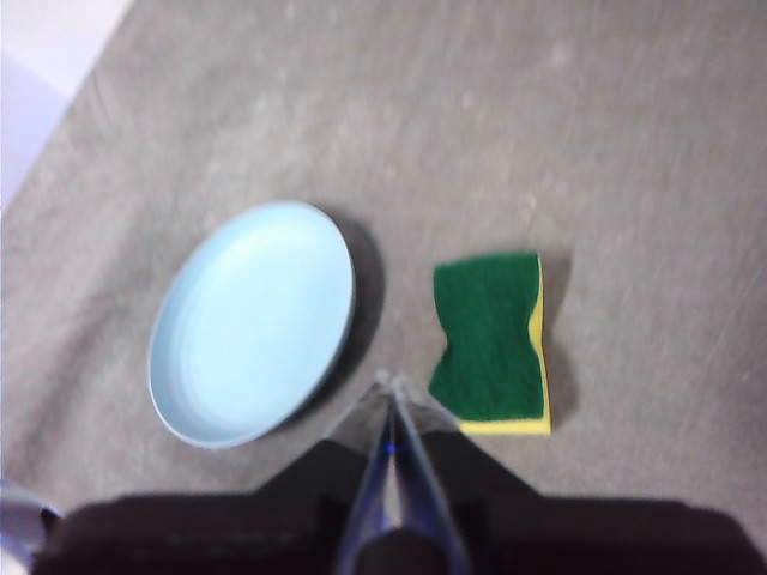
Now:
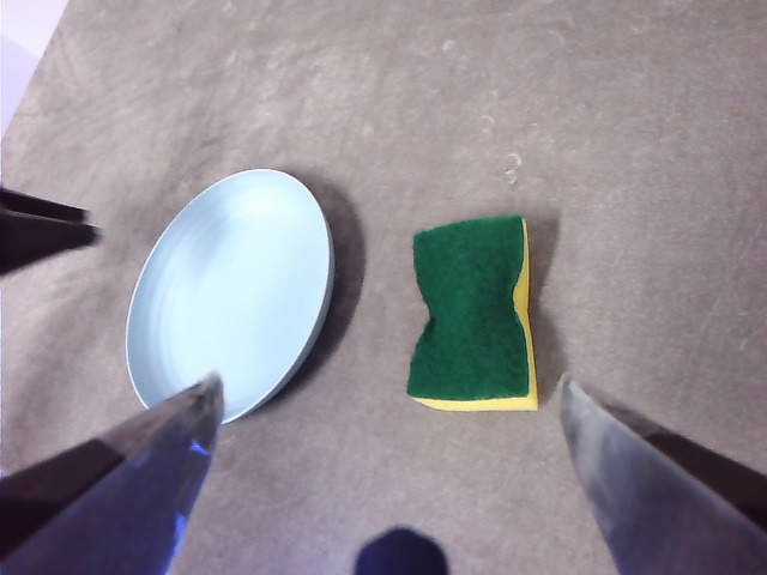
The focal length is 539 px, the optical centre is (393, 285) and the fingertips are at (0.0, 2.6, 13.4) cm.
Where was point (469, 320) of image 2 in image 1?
[487, 347]
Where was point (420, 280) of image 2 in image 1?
[439, 310]
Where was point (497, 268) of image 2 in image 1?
[514, 301]
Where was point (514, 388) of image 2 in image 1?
[530, 412]
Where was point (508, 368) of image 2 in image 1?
[524, 393]
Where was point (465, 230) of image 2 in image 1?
[484, 265]
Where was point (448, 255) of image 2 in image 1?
[467, 288]
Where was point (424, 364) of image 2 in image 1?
[443, 388]
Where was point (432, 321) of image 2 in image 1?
[450, 348]
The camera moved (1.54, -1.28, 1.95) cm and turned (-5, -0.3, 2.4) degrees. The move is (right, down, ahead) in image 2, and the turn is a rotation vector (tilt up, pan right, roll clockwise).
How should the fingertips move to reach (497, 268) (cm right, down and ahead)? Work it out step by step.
Match in image 1: (514, 301)
Lens distortion: small
Without the rotation = (514, 301) rotated by (5, 0.3, -2.4) degrees = (517, 249)
Disparity in x = 517 - 497 = 20 px
Pixels from centre = 517 - 393 = 124 px
Depth = (focal length × move right - pixels from centre × move ahead) / disparity = (539 × 1.54 - 124 × 1.95) / 20 = (830.06 - 241.8) / 20 = 588.26 / 20 = 29.4 cm
Right of the camera = (x - centre x) × depth / focal length = (497 - 393) × 29.4 / 539 = 5.7 cm
Down from the camera = (y - centre y) × depth / focal length = (268 - 285) × 29.4 / 539 = -0.9 cm
From the fingertips = (right, down, depth) - fingertips = (5.7, -0.9, 29.4) - (0.0, 2.6, 13.4) = (5.7, -3.5, 16.0) cm
Between the fingers? no
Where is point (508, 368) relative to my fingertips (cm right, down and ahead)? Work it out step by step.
Match in image 1: (524, 393)
Lens distortion: small
Without the rotation = (524, 393) rotated by (5, 0.3, -2.4) degrees = (529, 339)
Disparity in y = 339 - 368 = -29 px
Pixels from centre = 339 - 285 = 54 px
Depth = (focal length × move down - pixels from centre × move ahead) / disparity = (539 × (-1.28) - 54 × 1.95) / (-29) = (-689.92 - 105.3) / (-29) = -795.22 / (-29) = 27.4 cm
Right of the camera = (x - centre x) × depth / focal length = (508 - 393) × 27.4 / 539 = 5.8 cm
Down from the camera = (y - centre y) × depth / focal length = (368 - 285) × 27.4 / 539 = 4.2 cm
From the fingertips = (right, down, depth) - fingertips = (5.8, 4.2, 27.4) - (0.0, 2.6, 13.4) = (5.8, 1.6, 14.0) cm
Between the fingers? no
